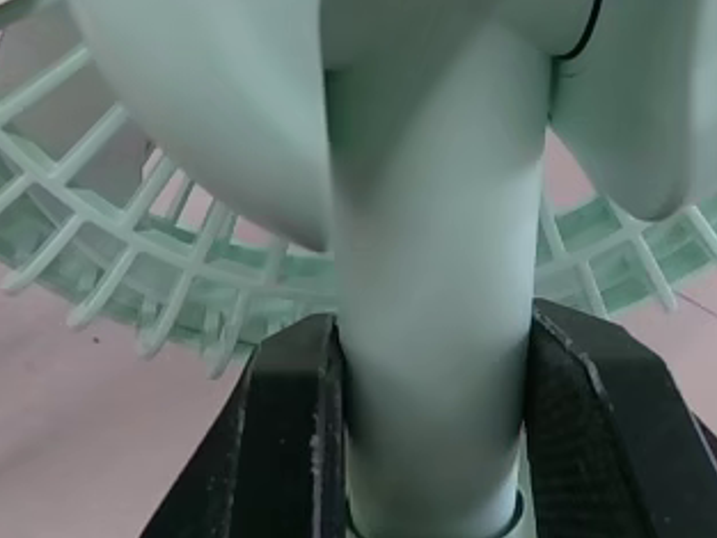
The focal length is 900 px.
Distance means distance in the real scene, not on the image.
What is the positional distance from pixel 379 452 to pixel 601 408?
26mm

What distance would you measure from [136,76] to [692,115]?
37mm

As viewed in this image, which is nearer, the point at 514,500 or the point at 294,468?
the point at 294,468

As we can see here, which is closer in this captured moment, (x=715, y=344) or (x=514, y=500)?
(x=514, y=500)

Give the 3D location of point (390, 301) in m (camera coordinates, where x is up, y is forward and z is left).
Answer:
(-0.003, 0.077, -0.003)

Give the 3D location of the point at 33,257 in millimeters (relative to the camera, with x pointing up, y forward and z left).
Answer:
(1, 101, 37)

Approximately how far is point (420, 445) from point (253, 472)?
0.080 ft

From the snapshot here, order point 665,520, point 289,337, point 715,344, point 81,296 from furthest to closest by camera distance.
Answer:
point 715,344 → point 81,296 → point 289,337 → point 665,520

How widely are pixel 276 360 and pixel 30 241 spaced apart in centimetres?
4.1

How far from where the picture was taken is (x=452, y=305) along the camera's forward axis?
7.7 cm

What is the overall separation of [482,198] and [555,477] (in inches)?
1.02

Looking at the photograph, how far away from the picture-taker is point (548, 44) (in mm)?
67

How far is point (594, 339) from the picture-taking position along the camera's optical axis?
79mm

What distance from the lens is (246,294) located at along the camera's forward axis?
0.354 feet

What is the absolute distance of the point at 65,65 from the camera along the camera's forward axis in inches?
3.85

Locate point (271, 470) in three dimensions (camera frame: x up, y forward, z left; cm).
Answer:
(-1.5, 6.6, 0.7)

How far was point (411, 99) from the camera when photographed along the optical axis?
0.219ft

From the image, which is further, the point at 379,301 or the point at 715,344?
the point at 715,344

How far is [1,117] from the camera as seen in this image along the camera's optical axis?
3.75 inches

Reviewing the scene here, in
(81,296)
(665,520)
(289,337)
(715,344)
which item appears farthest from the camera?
(715,344)

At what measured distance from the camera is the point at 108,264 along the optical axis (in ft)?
0.34

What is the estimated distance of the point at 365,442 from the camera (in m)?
0.09
